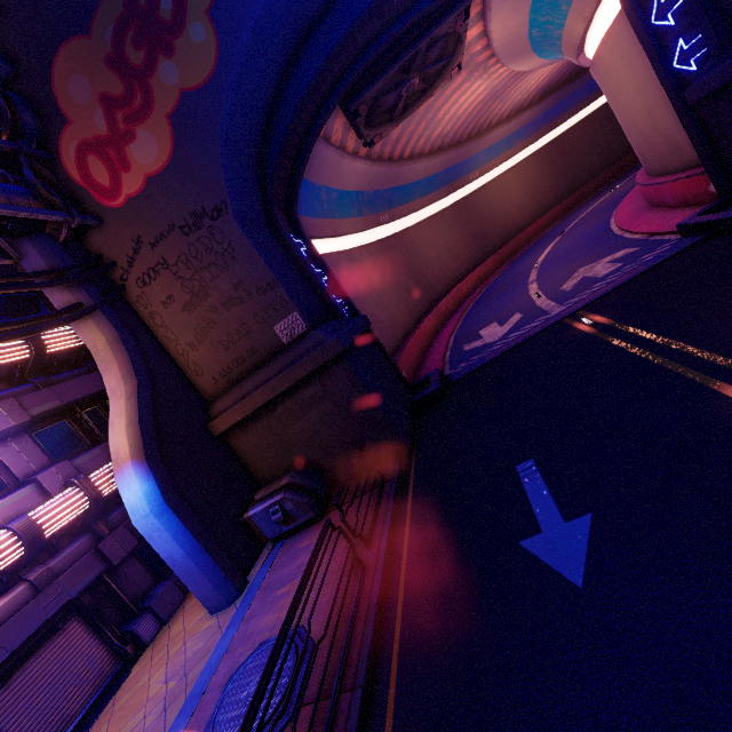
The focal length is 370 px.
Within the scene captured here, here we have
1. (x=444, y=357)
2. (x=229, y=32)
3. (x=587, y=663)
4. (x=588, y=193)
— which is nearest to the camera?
(x=587, y=663)

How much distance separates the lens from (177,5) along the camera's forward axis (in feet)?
30.2

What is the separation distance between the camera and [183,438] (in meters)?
10.6

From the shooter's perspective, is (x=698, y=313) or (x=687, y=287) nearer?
(x=698, y=313)

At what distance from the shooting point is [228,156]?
10.3 m

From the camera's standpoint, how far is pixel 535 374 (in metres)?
10.4

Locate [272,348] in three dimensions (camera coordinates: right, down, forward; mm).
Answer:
(-2877, -547, 11297)

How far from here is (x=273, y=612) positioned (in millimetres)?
7695

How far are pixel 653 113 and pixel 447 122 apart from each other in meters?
16.0

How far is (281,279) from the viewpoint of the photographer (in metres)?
10.9

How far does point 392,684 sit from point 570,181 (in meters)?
50.6

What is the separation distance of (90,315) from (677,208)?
22300 mm

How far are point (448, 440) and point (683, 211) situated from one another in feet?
46.9

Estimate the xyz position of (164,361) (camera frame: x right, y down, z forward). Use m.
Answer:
(-6.39, -0.13, 11.58)

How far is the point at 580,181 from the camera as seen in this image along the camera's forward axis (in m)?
42.3

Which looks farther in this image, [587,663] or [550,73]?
[550,73]

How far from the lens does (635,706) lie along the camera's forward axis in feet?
10.8

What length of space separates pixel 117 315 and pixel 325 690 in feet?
34.8

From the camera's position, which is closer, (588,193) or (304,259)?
(304,259)

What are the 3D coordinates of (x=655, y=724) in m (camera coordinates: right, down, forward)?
(2.47, 3.05, 3.12)

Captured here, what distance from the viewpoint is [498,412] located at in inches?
386

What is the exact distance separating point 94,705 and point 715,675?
1241cm

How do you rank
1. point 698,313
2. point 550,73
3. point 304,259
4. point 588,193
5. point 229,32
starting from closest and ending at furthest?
point 698,313 < point 229,32 < point 304,259 < point 550,73 < point 588,193
